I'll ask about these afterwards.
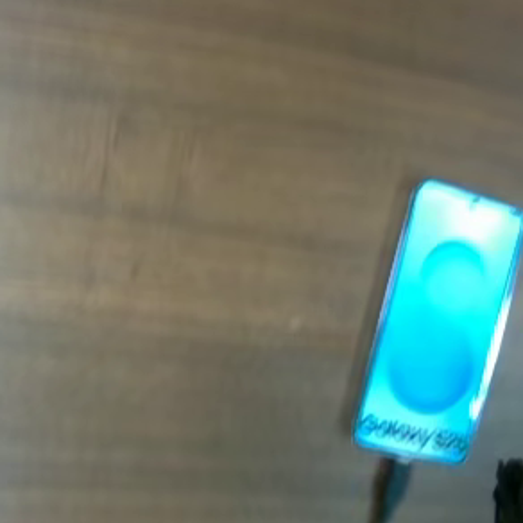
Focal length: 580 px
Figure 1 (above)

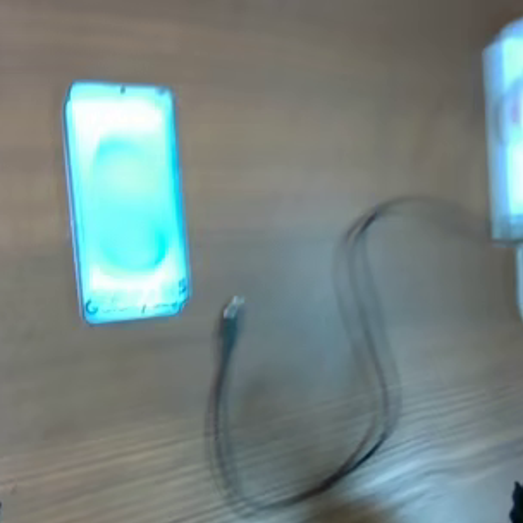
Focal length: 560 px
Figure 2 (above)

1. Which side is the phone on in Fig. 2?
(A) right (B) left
(B) left
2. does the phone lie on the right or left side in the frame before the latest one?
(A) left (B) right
(B) right
